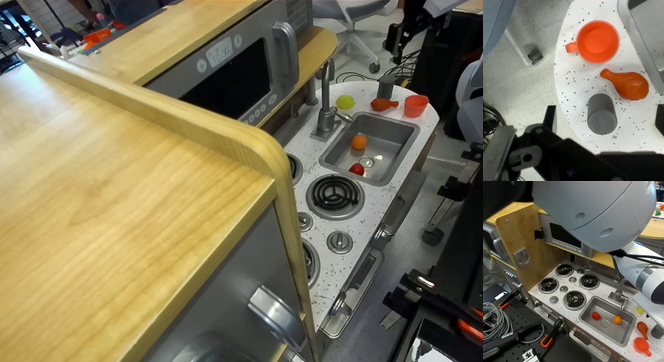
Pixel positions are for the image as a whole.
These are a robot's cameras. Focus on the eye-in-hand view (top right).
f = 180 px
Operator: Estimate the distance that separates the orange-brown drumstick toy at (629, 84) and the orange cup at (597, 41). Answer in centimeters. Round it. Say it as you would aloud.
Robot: Eight centimetres.
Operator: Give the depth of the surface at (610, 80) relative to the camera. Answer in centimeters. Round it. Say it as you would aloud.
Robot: Twenty-nine centimetres.
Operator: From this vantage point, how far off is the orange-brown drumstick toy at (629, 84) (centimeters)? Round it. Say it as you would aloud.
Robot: Twenty-eight centimetres.
